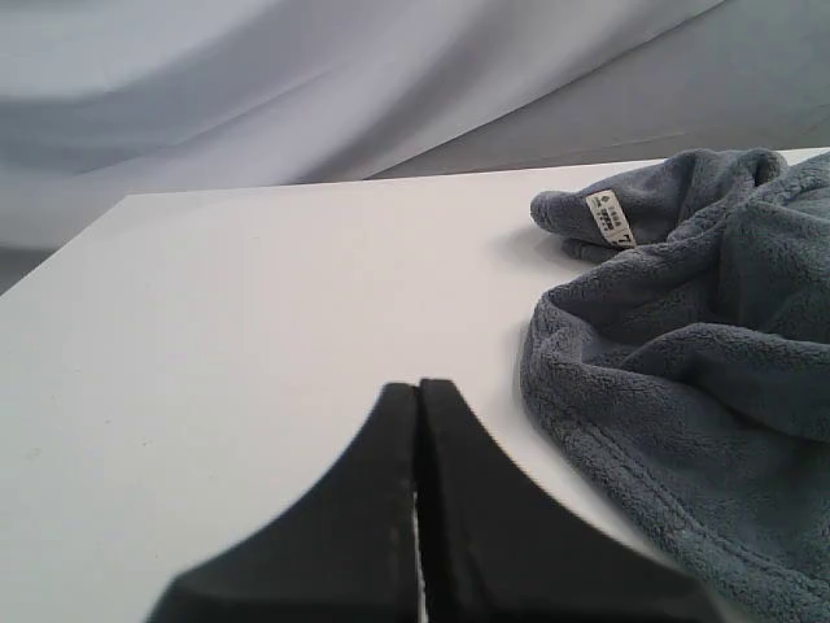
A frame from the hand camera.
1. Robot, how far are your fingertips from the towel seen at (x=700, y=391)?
approx. 257 mm
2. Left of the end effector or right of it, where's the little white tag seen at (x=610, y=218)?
right
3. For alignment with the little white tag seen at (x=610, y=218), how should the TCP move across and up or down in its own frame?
right by 141 mm and down by 47 mm
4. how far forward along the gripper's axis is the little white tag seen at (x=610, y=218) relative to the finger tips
approx. 350 mm
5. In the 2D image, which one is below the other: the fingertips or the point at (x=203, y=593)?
the point at (x=203, y=593)
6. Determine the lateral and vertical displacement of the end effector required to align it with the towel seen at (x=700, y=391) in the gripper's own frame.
right by 146 mm and down by 96 mm
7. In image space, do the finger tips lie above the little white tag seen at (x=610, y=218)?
no
